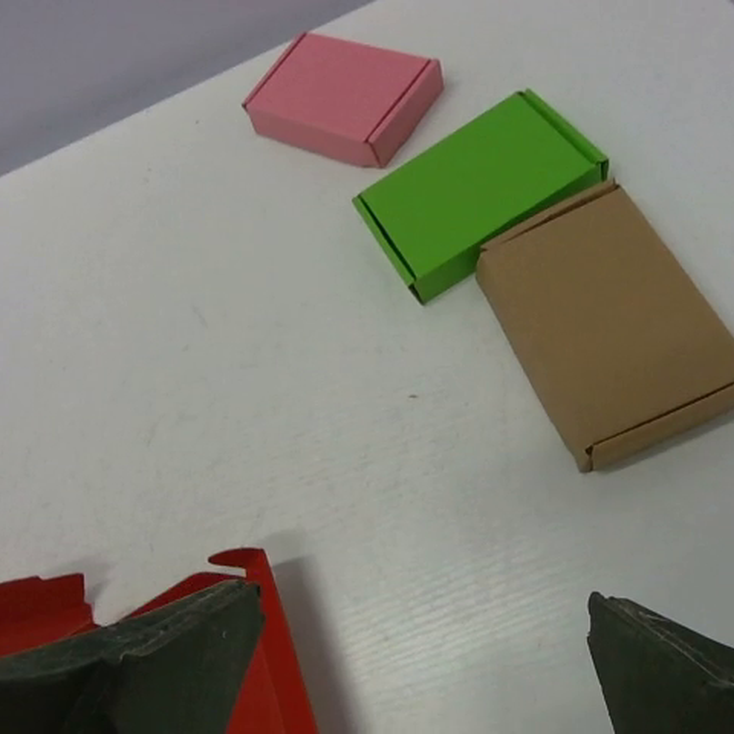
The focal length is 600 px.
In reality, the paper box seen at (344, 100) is 3.3 in wide.
